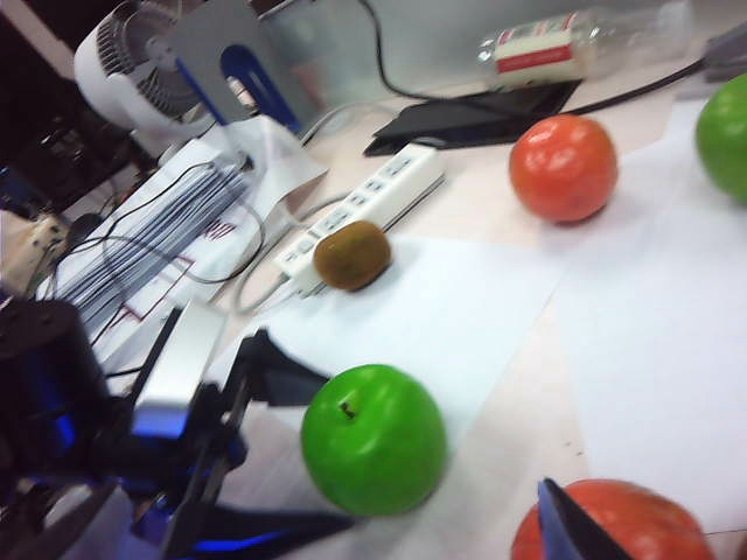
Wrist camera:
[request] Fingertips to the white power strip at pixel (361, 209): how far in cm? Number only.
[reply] 44.4
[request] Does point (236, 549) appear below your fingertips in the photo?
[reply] yes
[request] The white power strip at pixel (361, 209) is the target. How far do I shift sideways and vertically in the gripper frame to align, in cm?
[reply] left by 1.9, then down by 13.5
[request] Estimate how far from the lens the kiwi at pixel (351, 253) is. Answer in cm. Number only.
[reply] 46.3
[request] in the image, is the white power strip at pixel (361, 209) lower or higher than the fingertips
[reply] higher
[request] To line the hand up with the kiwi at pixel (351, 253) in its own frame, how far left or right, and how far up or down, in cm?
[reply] left by 2.3, then down by 14.2
